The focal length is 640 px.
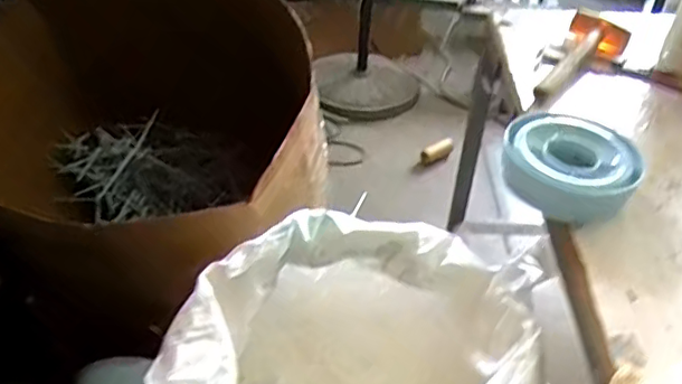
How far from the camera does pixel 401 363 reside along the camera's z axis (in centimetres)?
72.4

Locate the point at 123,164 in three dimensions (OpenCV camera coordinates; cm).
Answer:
(-39.1, -5.0, 115.6)

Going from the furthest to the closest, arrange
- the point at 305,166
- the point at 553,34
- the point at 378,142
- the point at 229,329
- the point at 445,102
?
the point at 445,102, the point at 378,142, the point at 553,34, the point at 305,166, the point at 229,329

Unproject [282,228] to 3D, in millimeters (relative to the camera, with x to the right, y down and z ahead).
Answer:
(-66, 41, 714)

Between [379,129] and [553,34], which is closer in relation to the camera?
[553,34]

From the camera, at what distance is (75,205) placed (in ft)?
3.899

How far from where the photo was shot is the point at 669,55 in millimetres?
986

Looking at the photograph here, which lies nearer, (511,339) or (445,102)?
(511,339)

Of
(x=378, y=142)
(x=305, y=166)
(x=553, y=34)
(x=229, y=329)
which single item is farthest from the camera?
(x=378, y=142)

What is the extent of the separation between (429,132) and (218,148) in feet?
2.502

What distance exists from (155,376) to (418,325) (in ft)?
0.961

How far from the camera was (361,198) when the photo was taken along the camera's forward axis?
1.634 metres

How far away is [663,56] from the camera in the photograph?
999 mm

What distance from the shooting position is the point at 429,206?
6.182ft

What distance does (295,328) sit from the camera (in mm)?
760

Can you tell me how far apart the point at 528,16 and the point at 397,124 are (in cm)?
79.6

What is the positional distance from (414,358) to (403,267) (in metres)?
0.105

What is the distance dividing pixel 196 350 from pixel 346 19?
1.390 meters

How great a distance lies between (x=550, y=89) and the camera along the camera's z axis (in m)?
0.868

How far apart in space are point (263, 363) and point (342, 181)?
1.113 metres

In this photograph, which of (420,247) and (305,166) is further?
(305,166)

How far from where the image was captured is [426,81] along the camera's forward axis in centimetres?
208.8

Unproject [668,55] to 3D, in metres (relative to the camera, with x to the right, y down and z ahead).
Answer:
(0.512, -0.214, 0.988)
